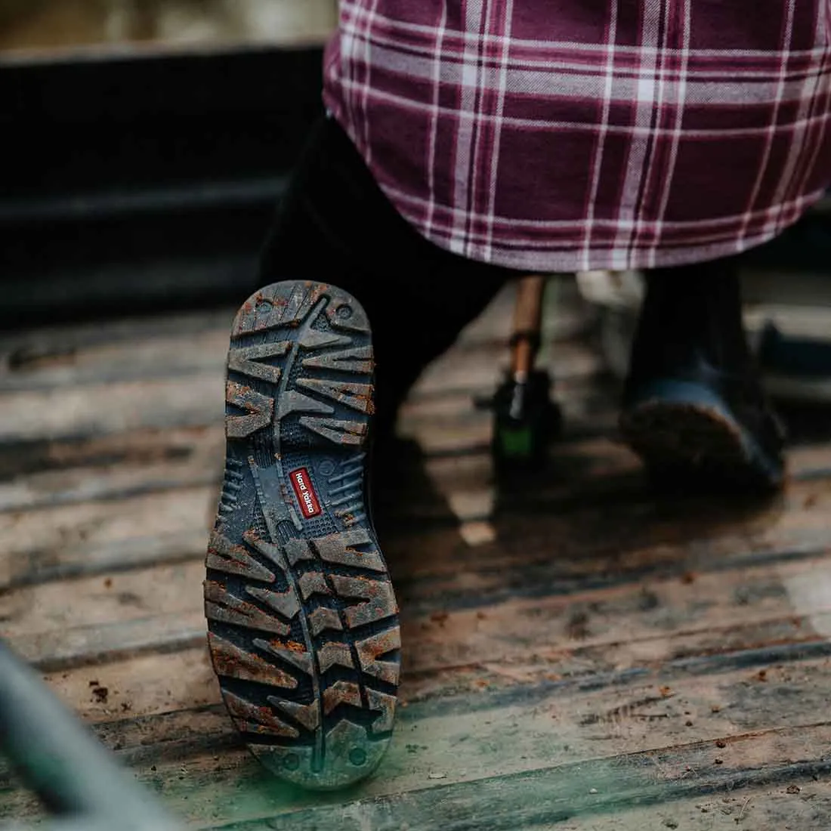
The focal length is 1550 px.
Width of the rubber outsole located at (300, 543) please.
About 10.3 cm, judging by the image.
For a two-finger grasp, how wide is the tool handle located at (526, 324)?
Somewhere near 2.3 cm.
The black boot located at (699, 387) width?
The black boot located at (699, 387): about 10.0 cm.
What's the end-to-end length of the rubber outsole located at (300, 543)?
It's about 31.5 cm long.
